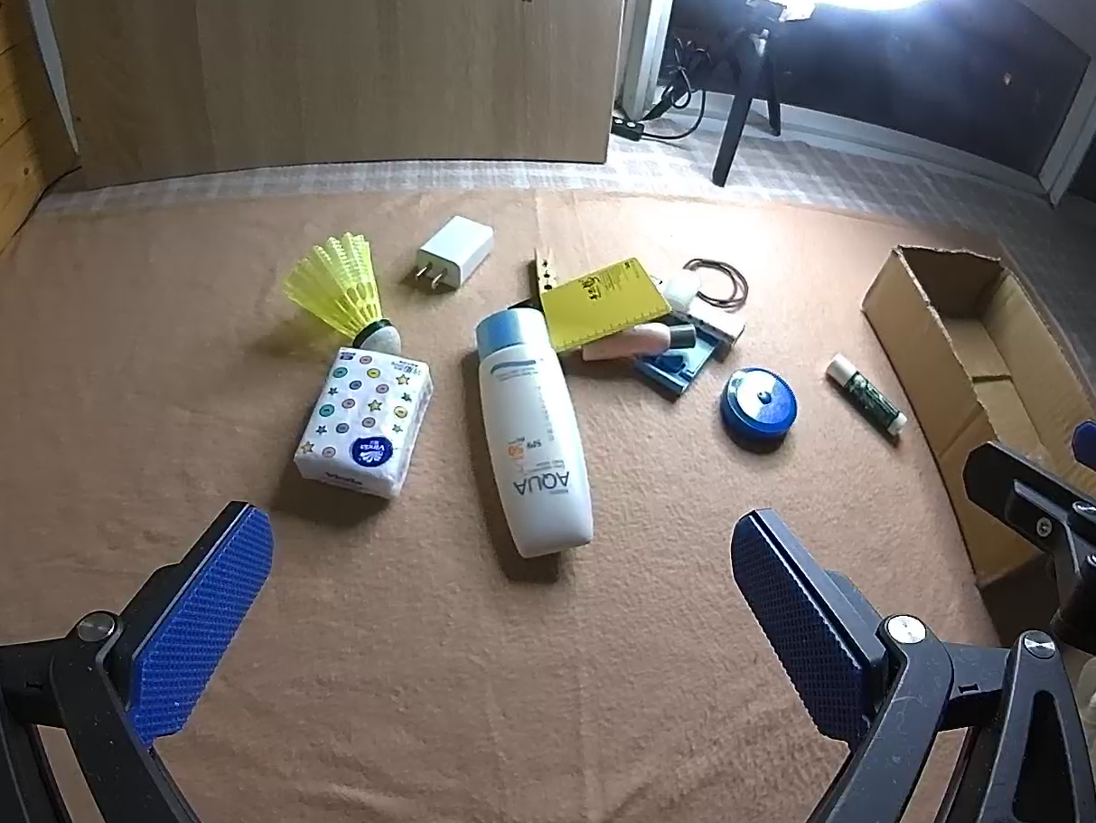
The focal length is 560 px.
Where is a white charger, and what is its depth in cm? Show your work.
Position in the image: (456, 254)
Endpoints: (426, 286), (476, 221)
Apparent size = √((476 − 426)² + (286 − 221)²) = 82 px
Real size ≈ 5.9 cm
Distance = focal length × real size / apparent size = 560 × 5.9 / 82 = 40.3 cm
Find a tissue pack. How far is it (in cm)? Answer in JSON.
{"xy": [365, 424], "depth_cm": 27.5}
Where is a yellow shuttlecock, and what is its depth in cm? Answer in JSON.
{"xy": [343, 292], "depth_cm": 32.3}
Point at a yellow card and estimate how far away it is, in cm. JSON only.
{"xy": [604, 292], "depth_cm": 34.4}
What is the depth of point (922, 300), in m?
0.313
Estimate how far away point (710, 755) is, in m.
0.193
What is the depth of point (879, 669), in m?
0.054
